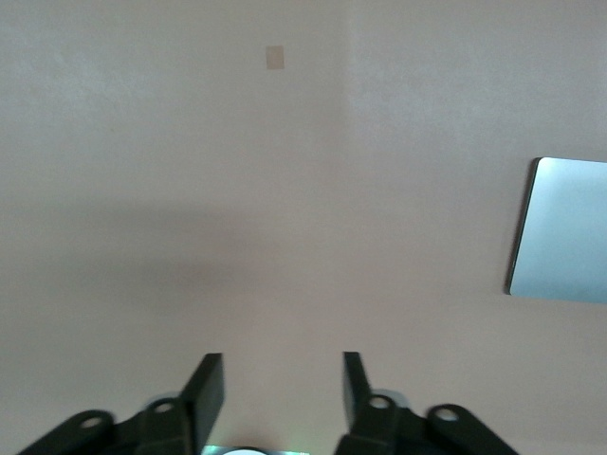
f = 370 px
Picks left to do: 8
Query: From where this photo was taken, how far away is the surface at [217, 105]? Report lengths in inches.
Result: approx. 20.0 inches
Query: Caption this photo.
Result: A wrist camera looks past two black gripper fingers at a pale surface with a flat silvery object on the right.
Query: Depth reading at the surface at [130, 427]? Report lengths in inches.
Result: approx. 4.3 inches
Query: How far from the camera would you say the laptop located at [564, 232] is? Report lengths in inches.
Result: approx. 21.1 inches
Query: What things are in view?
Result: Black gripper fingers, a flat silvery object, a small beige square, a pale surface
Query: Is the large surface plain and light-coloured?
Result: Yes, it is a plain, pale surface.
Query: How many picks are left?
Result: There are 8 picks left.
